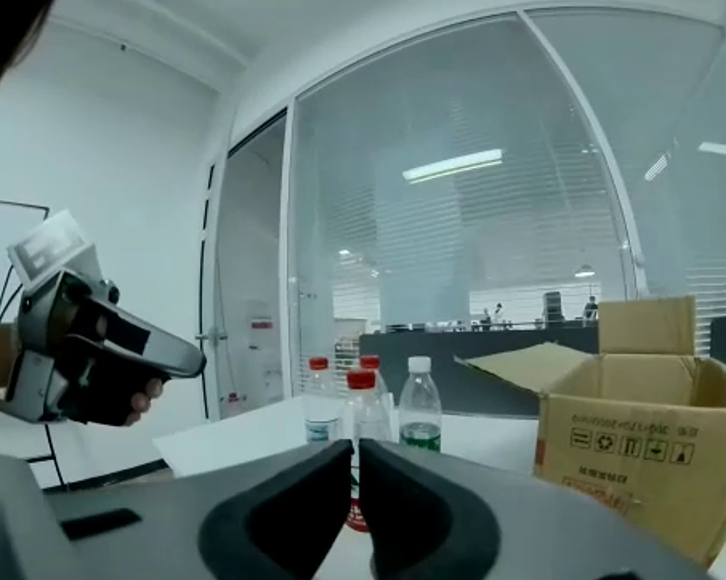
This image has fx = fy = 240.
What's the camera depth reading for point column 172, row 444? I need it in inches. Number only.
17

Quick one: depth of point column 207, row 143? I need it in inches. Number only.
74

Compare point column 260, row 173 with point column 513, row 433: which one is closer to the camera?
point column 513, row 433

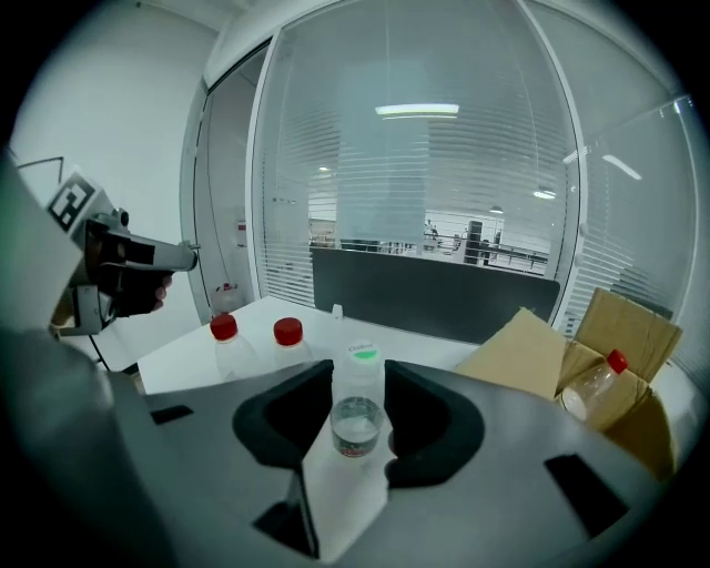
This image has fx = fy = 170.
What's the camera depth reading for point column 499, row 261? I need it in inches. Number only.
17

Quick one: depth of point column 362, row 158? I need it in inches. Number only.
20

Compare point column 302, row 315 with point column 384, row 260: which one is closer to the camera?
point column 384, row 260

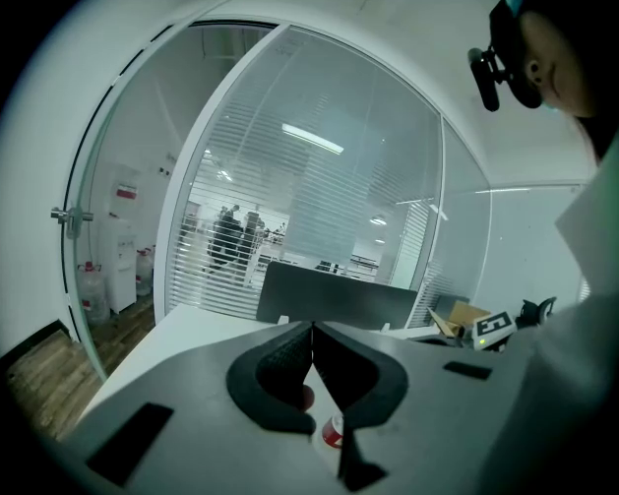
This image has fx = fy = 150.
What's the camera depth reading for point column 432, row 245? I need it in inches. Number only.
29

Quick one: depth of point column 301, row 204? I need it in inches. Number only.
23

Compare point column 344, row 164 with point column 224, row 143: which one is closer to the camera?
point column 224, row 143

